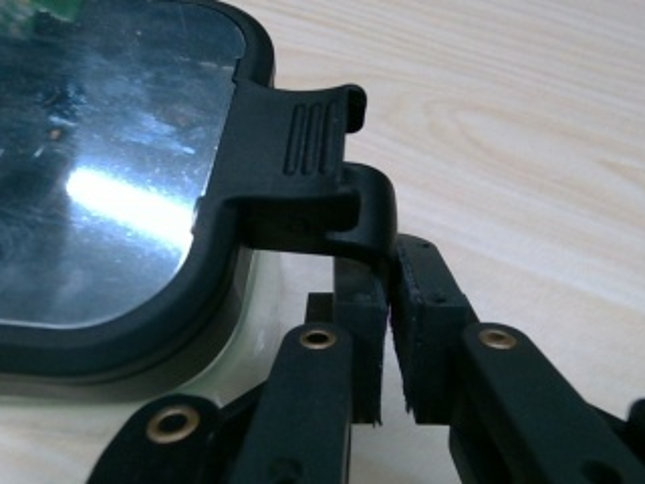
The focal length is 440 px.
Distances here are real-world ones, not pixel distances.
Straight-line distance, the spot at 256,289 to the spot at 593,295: 0.122 m.
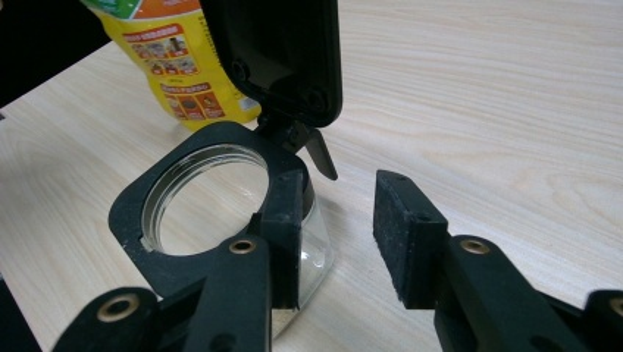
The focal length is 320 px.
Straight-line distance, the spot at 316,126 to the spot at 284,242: 0.065 m.
